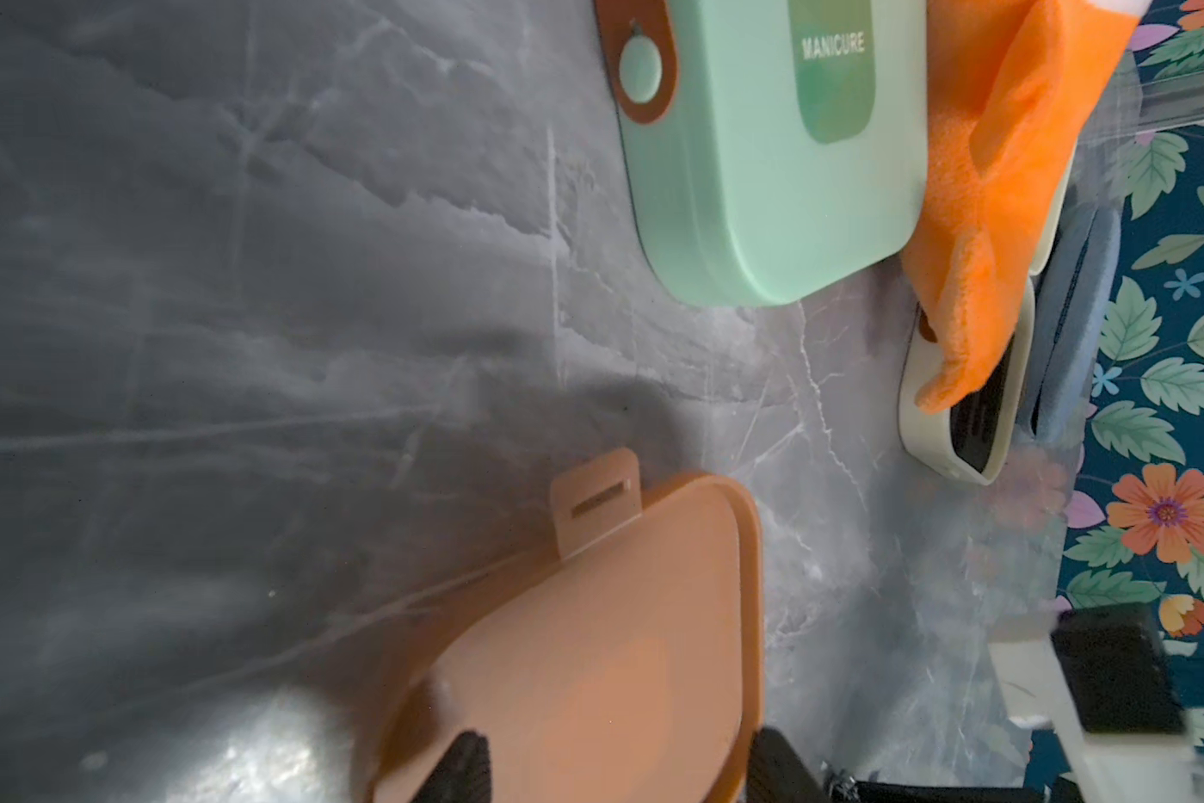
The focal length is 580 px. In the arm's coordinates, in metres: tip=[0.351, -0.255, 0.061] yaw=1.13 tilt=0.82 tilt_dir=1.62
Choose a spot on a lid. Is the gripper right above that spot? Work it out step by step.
Lid: pixel (602, 677)
Where the gripper would land: (513, 673)
Gap right in the image ≈ 0.022 m
Gap up in the image ≈ -0.009 m
Image right, in the arm's axes = (cos(yaw), sin(yaw)) = (cos(1.13), sin(1.13)) = (0.427, 0.904)
Image up, in the arm's axes = (-sin(yaw), cos(yaw)) = (-0.904, 0.427)
Move = gap right × image right + gap up × image up = 0.022 × (0.427, 0.904) + (-0.009) × (-0.904, 0.427) = (0.018, 0.016) m
New position = tip + move = (0.351, -0.255) + (0.018, 0.016) = (0.369, -0.239) m
Distance to move = √(0.018² + 0.016²) = 0.024 m
Lined up (within 0.02 m)? 0.024 ≥ 0.02, so no
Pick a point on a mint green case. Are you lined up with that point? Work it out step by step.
Mint green case: pixel (780, 164)
Where the gripper would land: (513, 673)
Gap right in the image ≈ 0.060 m
Gap up in the image ≈ 0.103 m
Image right, in the arm's axes = (cos(yaw), sin(yaw)) = (cos(1.13), sin(1.13)) = (0.427, 0.904)
Image up, in the arm's axes = (-sin(yaw), cos(yaw)) = (-0.904, 0.427)
Move = gap right × image right + gap up × image up = 0.060 × (0.427, 0.904) + 0.103 × (-0.904, 0.427) = (-0.067, 0.098) m
New position = tip + move = (0.351, -0.255) + (-0.067, 0.098) = (0.284, -0.157) m
Distance to move = √((-0.067)² + 0.098²) = 0.119 m
Lined up (within 0.02 m)? 0.119 ≥ 0.02, so no
